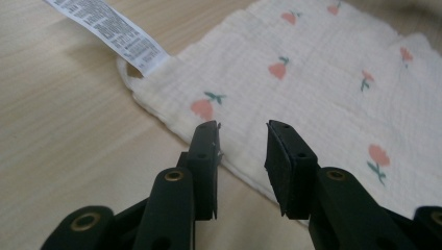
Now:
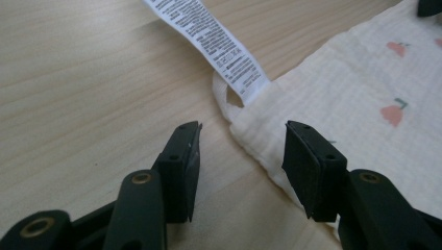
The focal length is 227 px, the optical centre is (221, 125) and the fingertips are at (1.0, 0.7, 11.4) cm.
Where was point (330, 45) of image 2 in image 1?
[227, 21]
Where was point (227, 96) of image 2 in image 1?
[128, 71]
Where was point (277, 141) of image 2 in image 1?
[172, 99]
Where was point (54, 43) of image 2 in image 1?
out of view
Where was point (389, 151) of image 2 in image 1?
[274, 98]
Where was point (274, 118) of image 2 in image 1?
[173, 83]
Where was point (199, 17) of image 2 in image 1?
[97, 8]
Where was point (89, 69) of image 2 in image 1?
[4, 64]
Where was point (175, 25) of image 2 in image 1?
[74, 17]
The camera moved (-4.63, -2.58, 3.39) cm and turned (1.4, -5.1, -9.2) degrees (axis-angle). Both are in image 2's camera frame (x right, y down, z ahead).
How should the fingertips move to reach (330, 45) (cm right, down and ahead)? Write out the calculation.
In image 1: (227, 21)
Lens distortion: small
Without the rotation = (227, 21) rotated by (-1.4, 5.1, 9.2) degrees = (263, 31)
Parallax in x = 263 − 330 = -67 px
Pixels from centre = 263 − 221 = 42 px
Depth = (focal length × move right − pixels from centre × move ahead) ÷ parallax = (227 × (-4.63) − 42 × 3.39) ÷ (-67) = (-1051.01 − 142.38) ÷ (-67) = -1193.39 ÷ (-67) = 17.8 cm
Right of the camera ≈ 8.7 cm
Down from the camera ≈ -6.3 cm
From the fingertips = (right, down, depth) − fingertips = (8.7, -6.3, 17.8) − (1.0, 0.7, 11.4) = (7.7, -7.0, 6.4) cm
Between the fingers? no
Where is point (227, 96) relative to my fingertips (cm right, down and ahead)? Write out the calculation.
In image 1: (128, 71)
Lens distortion: small
Without the rotation = (128, 71) rotated by (-1.4, 5.1, 9.2) degrees = (160, 66)
Parallax in x = 160 − 227 = -67 px
Pixels from centre = 160 − 221 = -61 px
Depth = (focal length × move right − pixels from centre × move ahead) ÷ parallax = (227 × (-4.63) − (-61) × 3.39) ÷ (-67) = (-1051.01 − (-206.79)) ÷ (-67) = -844.22 ÷ (-67) = 12.6 cm
Right of the camera = (x − centre x) × depth ÷ focal length = (227 − 221) × 12.6 ÷ 227 = 0.3 cm
Down from the camera = (y − centre y) × depth ÷ focal length = (96 − 125) × 12.6 ÷ 227 = -1.6 cm
From the fingertips = (right, down, depth) − fingertips = (0.3, -1.6, 12.6) − (1.0, 0.7, 11.4) = (-0.7, -2.3, 1.2) cm
Between the fingers? no
